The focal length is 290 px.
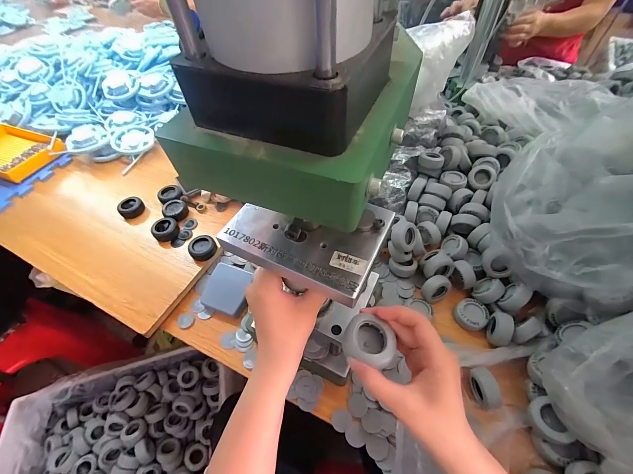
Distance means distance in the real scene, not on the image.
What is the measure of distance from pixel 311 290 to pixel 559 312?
0.38 metres

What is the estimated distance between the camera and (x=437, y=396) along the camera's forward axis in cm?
23.4

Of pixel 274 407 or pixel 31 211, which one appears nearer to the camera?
pixel 274 407

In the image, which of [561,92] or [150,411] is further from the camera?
[150,411]

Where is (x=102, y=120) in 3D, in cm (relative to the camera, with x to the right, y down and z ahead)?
(-58.4, -31.8, 78.4)

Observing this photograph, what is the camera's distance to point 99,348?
87.5cm

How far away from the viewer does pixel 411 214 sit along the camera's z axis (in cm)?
55.0

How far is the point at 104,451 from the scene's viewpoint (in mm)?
597

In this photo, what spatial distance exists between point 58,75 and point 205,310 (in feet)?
2.67

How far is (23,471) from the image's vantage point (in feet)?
2.02

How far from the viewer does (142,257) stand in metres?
0.51

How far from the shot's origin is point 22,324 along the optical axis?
69.9cm

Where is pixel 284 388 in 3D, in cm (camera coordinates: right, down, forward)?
(-3.0, 14.5, 27.3)

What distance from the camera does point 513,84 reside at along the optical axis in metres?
0.65

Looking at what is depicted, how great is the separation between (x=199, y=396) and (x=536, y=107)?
0.98 meters

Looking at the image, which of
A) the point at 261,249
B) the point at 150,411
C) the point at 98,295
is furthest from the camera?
the point at 150,411

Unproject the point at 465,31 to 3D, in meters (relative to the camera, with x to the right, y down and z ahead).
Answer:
(0.253, -0.349, 0.488)

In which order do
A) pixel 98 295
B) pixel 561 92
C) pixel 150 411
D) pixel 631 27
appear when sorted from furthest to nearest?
pixel 631 27 > pixel 150 411 > pixel 561 92 > pixel 98 295

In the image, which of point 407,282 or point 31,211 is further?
point 31,211

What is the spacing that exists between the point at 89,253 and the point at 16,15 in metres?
1.50

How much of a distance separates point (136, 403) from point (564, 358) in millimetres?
777

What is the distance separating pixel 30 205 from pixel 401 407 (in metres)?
0.79

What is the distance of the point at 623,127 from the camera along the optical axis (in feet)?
1.36
